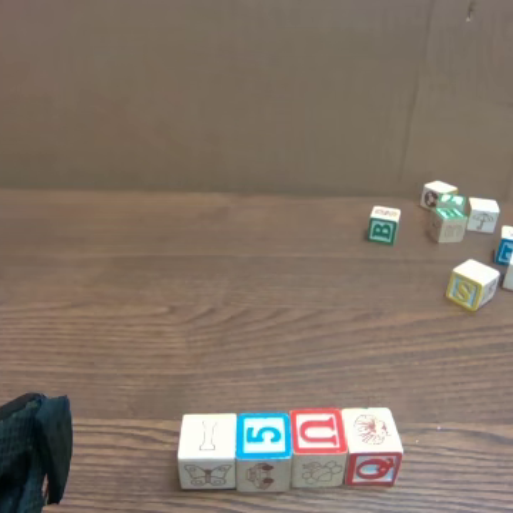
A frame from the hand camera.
What horizontal direction, left or right, takes the blue-marked cube @ (265, 433) to the stray cube @ (372, 436) in this picture?
Answer: right
Can you confirm whether the stray cube @ (372, 436) is wider than 0.6 inches? Write 1 for yes and 0 for no.
Answer: 1
